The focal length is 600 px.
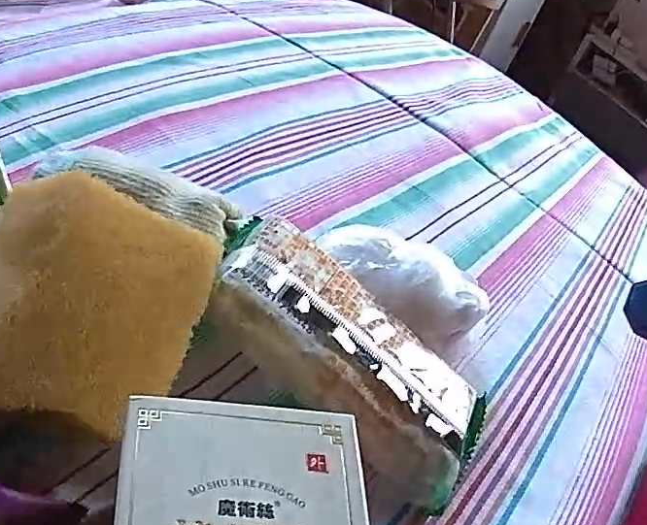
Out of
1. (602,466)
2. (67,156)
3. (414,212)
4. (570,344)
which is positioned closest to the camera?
(67,156)

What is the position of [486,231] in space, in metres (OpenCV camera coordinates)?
(0.094, -0.022, 0.342)

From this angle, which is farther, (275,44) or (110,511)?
(275,44)

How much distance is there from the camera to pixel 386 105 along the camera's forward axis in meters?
0.434

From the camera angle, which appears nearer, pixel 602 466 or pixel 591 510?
pixel 591 510

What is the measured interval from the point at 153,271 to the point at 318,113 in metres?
0.255

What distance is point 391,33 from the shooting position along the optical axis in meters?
0.604

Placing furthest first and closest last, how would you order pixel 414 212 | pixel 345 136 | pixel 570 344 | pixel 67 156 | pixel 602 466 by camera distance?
pixel 345 136 → pixel 414 212 → pixel 570 344 → pixel 602 466 → pixel 67 156

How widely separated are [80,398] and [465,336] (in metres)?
0.147

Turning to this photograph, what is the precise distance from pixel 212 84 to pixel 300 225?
0.471ft

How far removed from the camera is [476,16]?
1894 millimetres

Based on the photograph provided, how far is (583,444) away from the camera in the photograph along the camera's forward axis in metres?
0.235

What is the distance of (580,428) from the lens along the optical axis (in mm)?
243

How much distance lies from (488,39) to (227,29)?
73.88 inches

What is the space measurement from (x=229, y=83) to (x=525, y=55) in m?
2.487

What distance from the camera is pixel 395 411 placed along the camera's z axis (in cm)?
17.8

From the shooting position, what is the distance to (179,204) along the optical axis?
0.628ft

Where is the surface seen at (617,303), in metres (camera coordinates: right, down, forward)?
(0.187, 0.014, 0.350)

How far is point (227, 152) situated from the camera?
31.0cm

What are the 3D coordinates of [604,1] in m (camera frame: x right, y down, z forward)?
(1.280, -1.285, 2.352)

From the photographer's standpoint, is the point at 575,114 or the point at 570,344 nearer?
the point at 570,344

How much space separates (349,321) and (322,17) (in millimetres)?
462

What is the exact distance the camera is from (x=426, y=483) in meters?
0.177
